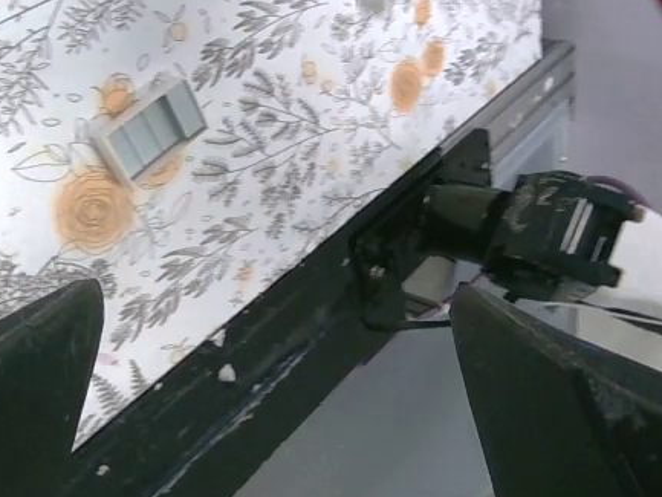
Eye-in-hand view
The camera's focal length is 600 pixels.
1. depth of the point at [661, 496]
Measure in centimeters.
7.2 centimetres
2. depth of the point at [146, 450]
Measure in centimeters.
34.2 centimetres
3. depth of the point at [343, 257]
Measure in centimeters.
44.4 centimetres
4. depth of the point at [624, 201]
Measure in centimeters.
40.8 centimetres
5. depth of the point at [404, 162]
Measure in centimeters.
47.1 centimetres
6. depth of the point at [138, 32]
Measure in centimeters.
27.4 centimetres
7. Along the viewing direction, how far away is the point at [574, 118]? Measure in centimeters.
70.5 centimetres
